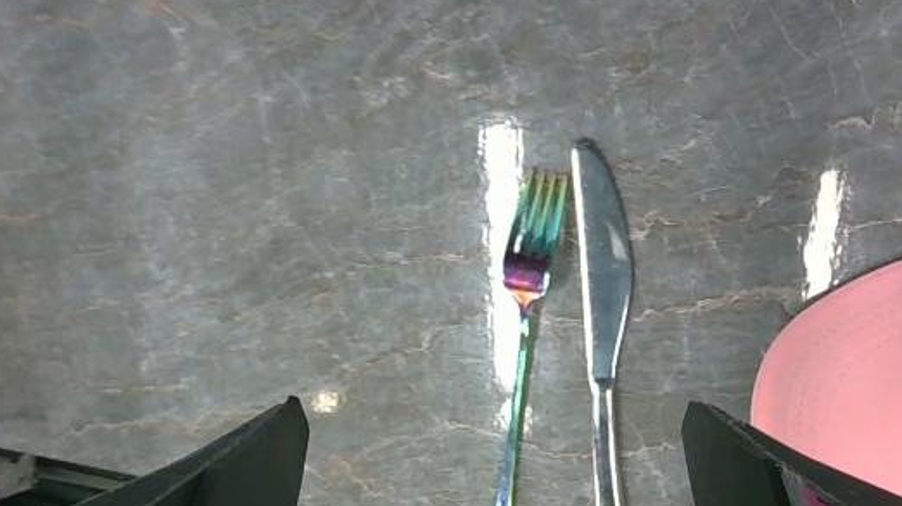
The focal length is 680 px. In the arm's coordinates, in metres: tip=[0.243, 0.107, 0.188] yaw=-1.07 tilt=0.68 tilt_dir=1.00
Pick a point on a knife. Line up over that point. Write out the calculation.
Knife: pixel (602, 223)
Going straight down, the gripper lands at: (635, 271)
Gap right in the image ≈ -0.016 m
Gap up in the image ≈ 0.021 m
Image right, in the arm's axes = (cos(yaw), sin(yaw)) = (cos(-1.07), sin(-1.07)) = (0.480, -0.877)
Image up, in the arm's axes = (-sin(yaw), cos(yaw)) = (0.877, 0.480)
Move = gap right × image right + gap up × image up = -0.016 × (0.480, -0.877) + 0.021 × (0.877, 0.480) = (0.011, 0.024) m
Goal = tip + move = (0.243, 0.107) + (0.011, 0.024) = (0.254, 0.131) m
Length of the move = √(0.011² + 0.024²) = 0.026 m
Lined up already (within 0.02 m)? 0.026 ≥ 0.02, so no
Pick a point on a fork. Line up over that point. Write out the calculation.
Fork: pixel (536, 227)
Going straight down, the gripper lands at: (635, 271)
Gap right in the image ≈ -0.045 m
Gap up in the image ≈ 0.019 m
Image right, in the arm's axes = (cos(yaw), sin(yaw)) = (cos(-1.07), sin(-1.07)) = (0.480, -0.877)
Image up, in the arm's axes = (-sin(yaw), cos(yaw)) = (0.877, 0.480)
Move = gap right × image right + gap up × image up = -0.045 × (0.480, -0.877) + 0.019 × (0.877, 0.480) = (-0.005, 0.049) m
Goal = tip + move = (0.243, 0.107) + (-0.005, 0.049) = (0.238, 0.156) m
Length of the move = √((-0.005)² + 0.049²) = 0.049 m
Lined up already (within 0.02 m)? 0.049 ≥ 0.02, so no
